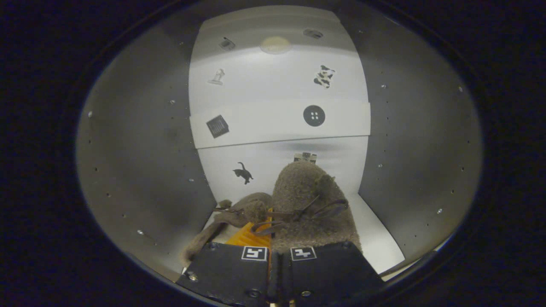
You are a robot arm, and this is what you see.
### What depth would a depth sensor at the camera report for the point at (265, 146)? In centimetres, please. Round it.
It's about 23 cm away.

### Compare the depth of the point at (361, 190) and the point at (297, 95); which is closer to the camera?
Should be the point at (297, 95).

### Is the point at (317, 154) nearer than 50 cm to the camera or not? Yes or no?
yes

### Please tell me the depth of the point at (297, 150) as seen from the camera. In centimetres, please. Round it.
I'd say 23 cm.

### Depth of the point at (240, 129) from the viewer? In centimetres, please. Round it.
Close to 22 cm.

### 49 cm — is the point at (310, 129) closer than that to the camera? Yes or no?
yes

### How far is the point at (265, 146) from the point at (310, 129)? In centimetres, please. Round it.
About 8 cm, straight-line.

